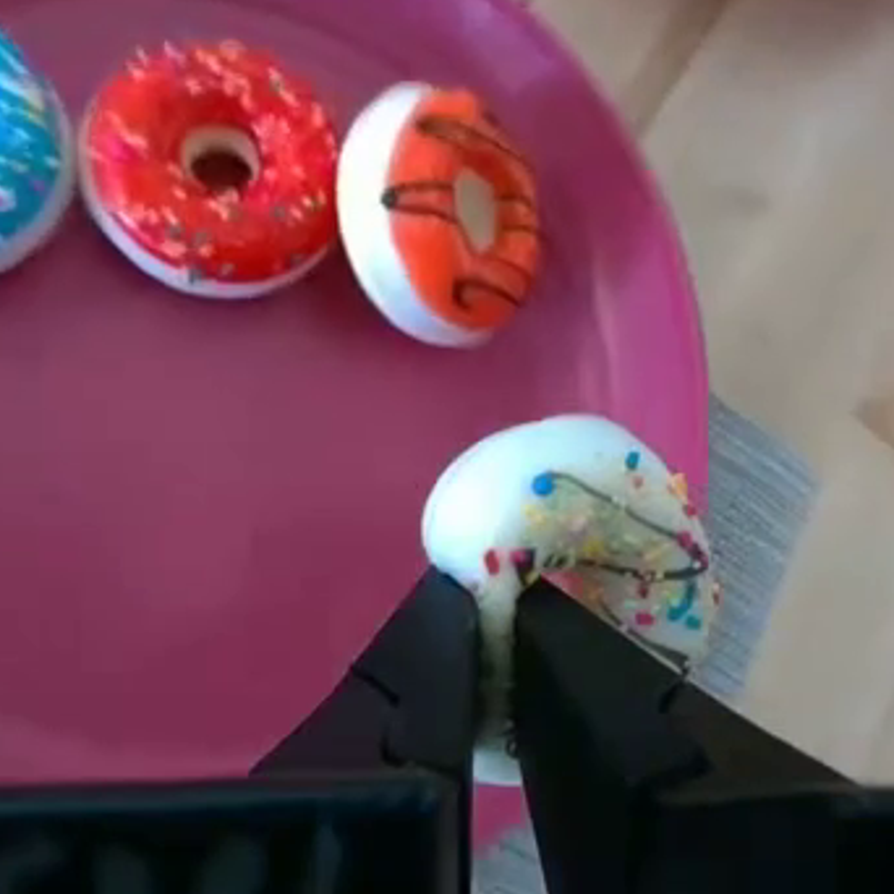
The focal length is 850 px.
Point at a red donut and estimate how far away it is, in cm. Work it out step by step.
Position in the image: (210, 147)
Endpoints: (82, 169), (333, 169)
Size in the image = 333 − 82 = 251 px
Actual size ≈ 4.6 cm
Depth = focal length × actual size / size in the image = 850 × 4.6 / 251 = 15.6 cm
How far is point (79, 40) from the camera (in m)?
0.170
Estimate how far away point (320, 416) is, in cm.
17.8
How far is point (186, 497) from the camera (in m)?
0.165
